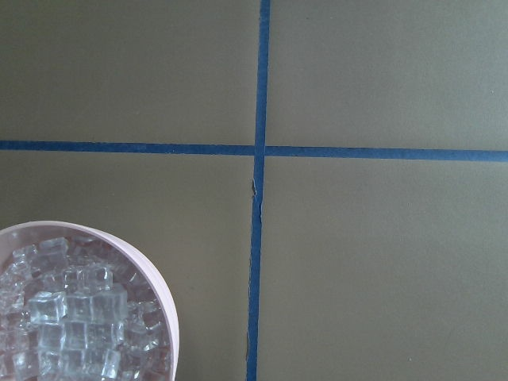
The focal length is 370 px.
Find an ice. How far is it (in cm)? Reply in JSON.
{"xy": [46, 305], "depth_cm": 32.1}
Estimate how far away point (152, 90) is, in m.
0.38
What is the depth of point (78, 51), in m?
0.39
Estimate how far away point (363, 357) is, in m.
0.36
